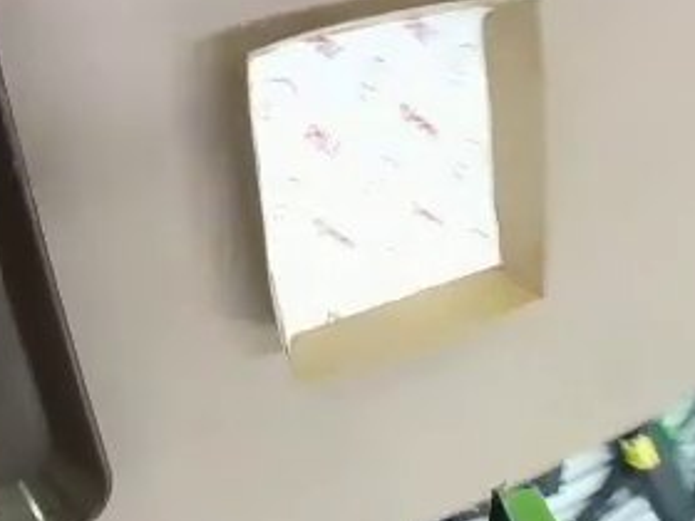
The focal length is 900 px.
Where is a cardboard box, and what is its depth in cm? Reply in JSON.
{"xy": [398, 122], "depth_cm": 37.7}
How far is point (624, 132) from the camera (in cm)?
42.8
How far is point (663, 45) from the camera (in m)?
0.421
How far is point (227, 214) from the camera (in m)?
0.361
